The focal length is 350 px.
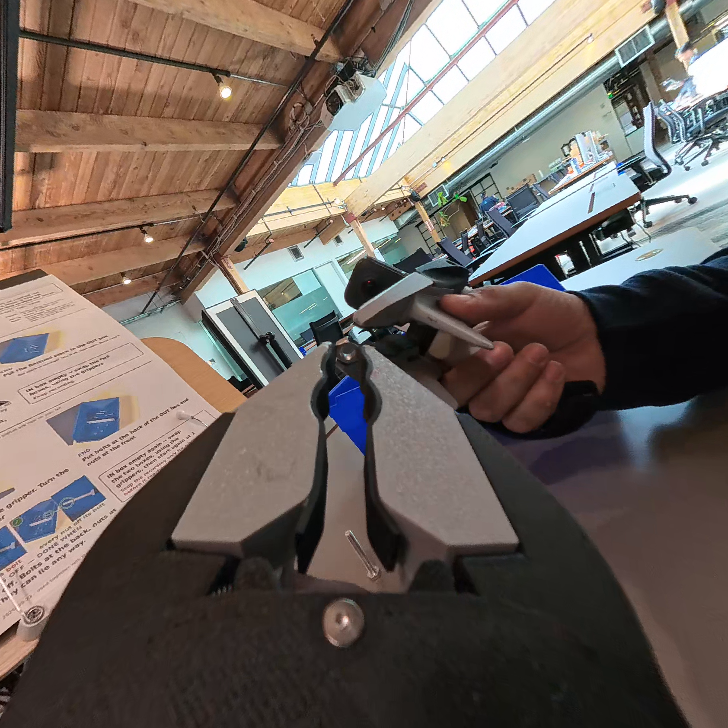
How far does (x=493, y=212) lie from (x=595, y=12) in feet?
12.684

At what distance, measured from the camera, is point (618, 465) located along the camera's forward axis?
0.807ft

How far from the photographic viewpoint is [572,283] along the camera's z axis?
700 millimetres

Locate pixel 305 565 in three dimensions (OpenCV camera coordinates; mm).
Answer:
(-55, 191, 316)

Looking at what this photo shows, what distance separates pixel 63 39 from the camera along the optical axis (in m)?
2.325

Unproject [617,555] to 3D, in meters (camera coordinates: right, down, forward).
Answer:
(0.137, 0.105, 0.191)

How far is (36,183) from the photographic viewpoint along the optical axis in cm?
318.1

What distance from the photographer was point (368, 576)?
26.8 centimetres

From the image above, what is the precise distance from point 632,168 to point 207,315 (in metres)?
4.425

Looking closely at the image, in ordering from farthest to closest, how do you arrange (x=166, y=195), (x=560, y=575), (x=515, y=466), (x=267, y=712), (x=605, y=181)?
(x=166, y=195) > (x=605, y=181) > (x=515, y=466) > (x=560, y=575) > (x=267, y=712)

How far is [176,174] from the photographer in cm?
421.0

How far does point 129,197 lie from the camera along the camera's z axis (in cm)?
412.3

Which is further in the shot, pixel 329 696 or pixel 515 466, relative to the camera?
pixel 515 466

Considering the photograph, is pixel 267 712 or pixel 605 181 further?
pixel 605 181

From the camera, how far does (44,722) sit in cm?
3.9

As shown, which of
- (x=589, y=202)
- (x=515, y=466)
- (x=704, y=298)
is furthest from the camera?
(x=589, y=202)

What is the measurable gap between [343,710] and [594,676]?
0.033m

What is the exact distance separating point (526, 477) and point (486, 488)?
10 millimetres

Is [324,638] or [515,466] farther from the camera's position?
[515,466]

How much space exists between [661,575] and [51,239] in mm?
5421

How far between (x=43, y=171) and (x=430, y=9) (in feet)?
12.711

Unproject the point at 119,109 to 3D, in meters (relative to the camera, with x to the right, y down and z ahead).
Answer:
(-2.174, -2.241, 3.101)

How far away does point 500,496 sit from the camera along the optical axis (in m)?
0.073
